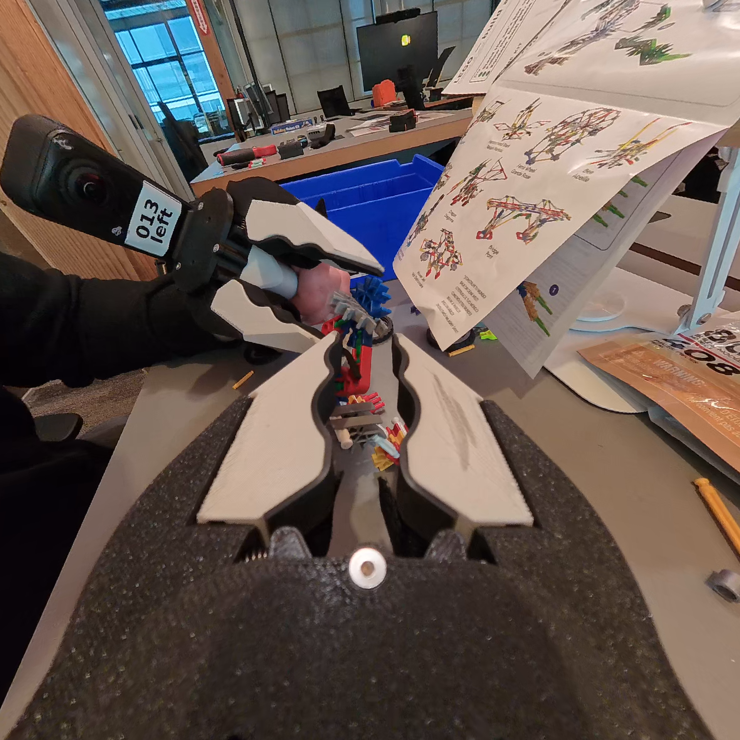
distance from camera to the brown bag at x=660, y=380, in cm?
Roughly 21.0 cm

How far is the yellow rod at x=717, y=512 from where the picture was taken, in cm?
Roughly 16.1 cm

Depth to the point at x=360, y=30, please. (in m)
Roughly 4.503 m

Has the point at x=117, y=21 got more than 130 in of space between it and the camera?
Yes

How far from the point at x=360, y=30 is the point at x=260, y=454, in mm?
Roughly 6640 mm

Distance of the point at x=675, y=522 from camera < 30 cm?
Yes

